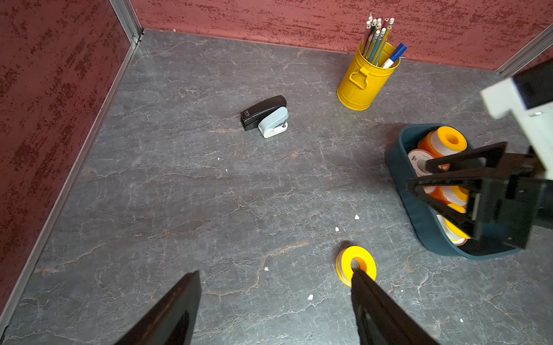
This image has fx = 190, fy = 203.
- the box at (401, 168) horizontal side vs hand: Right.
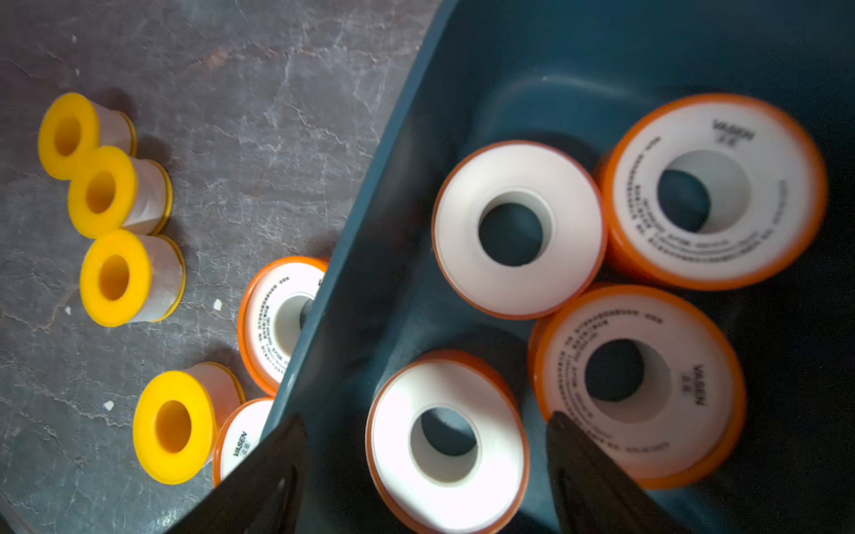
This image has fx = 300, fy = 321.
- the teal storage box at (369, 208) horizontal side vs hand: Left.
